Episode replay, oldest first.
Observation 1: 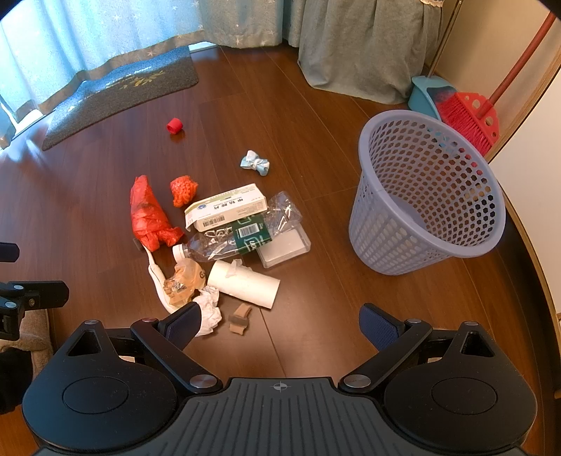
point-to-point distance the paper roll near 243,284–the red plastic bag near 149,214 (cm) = 19.5
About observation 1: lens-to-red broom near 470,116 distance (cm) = 47.3
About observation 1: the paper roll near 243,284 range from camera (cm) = 40.7
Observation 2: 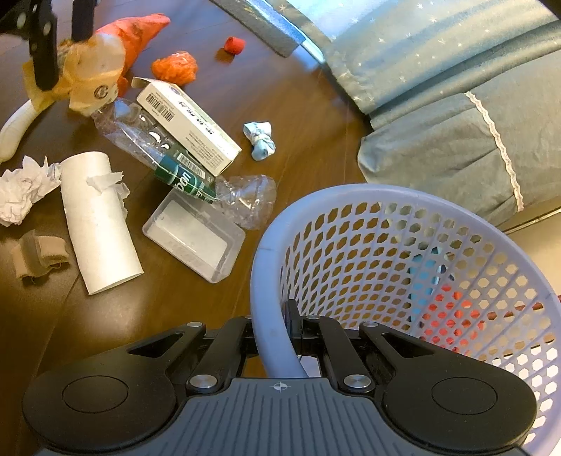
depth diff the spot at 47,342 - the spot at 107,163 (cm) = -6.4
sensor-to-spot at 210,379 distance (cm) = 5.7
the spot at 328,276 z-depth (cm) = 19.9
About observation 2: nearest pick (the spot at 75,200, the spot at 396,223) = spot at 75,200
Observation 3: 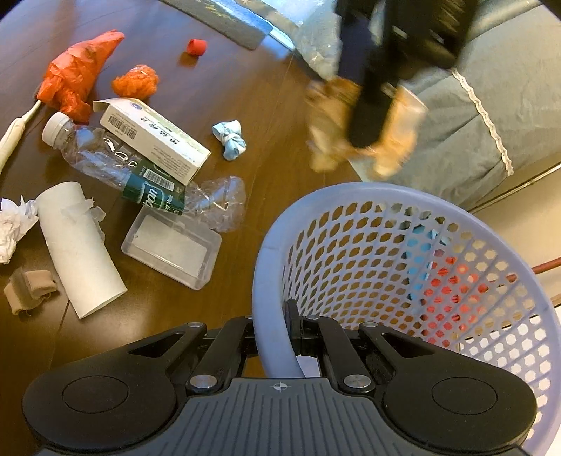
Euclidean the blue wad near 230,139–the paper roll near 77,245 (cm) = 23.2
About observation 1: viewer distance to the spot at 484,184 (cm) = 27.6
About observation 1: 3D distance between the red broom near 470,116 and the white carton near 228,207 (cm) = 65.3
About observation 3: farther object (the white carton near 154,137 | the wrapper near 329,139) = white carton
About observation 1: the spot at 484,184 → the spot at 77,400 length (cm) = 44.1
